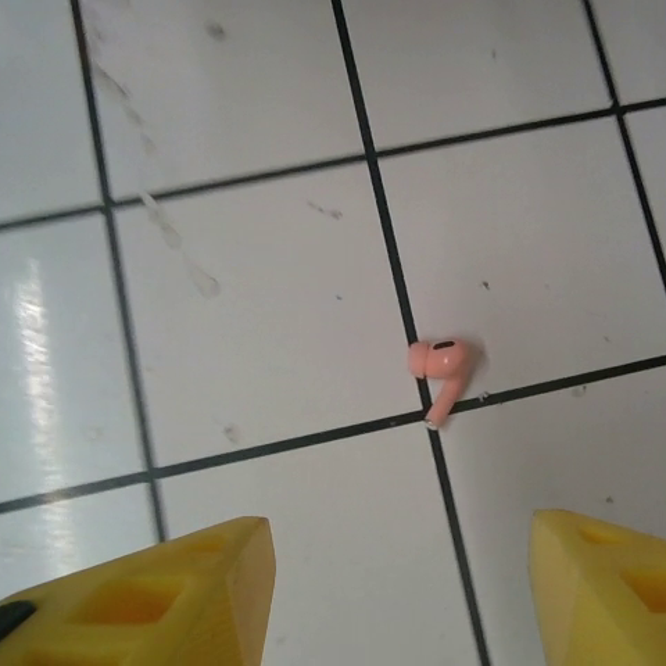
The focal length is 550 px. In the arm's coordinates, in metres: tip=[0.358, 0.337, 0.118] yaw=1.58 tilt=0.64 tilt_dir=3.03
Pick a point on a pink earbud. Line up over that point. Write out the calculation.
Pink earbud: pixel (447, 360)
Where the gripper would land: (372, 486)
Gap right in the image ≈ 0.026 m
Gap up in the image ≈ 0.043 m
Image right, in the arm's axes = (cos(yaw), sin(yaw)) = (cos(1.58), sin(1.58)) = (-0.009, 1.000)
Image up, in the arm's axes = (-sin(yaw), cos(yaw)) = (-1.000, -0.009)
Move = gap right × image right + gap up × image up = 0.026 × (-0.009, 1.000) + 0.043 × (-1.000, -0.009) = (-0.043, 0.026) m
Goal = tip + move = (0.358, 0.337) + (-0.043, 0.026) = (0.315, 0.363) m
Distance to move = √((-0.043)² + 0.026²) = 0.050 m
Lined up to begin with (within 0.02 m)? 0.050 ≥ 0.02, so no
